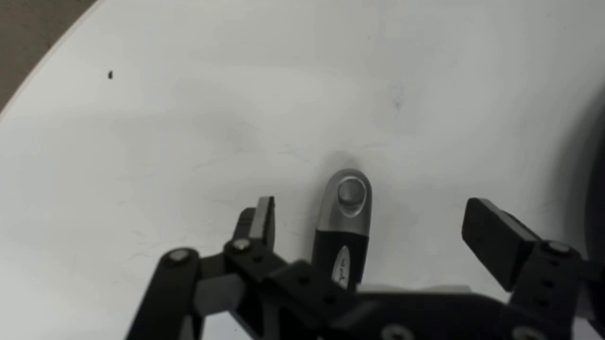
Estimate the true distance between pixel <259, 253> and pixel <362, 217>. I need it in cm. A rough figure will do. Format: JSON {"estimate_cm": 8}
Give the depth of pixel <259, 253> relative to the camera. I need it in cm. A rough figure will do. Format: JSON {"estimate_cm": 11}
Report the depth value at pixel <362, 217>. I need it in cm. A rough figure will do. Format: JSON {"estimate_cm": 17}
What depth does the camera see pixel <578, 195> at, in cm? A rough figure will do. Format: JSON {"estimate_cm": 20}
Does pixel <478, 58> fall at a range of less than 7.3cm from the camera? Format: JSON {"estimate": false}
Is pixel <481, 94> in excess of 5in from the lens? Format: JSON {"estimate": true}
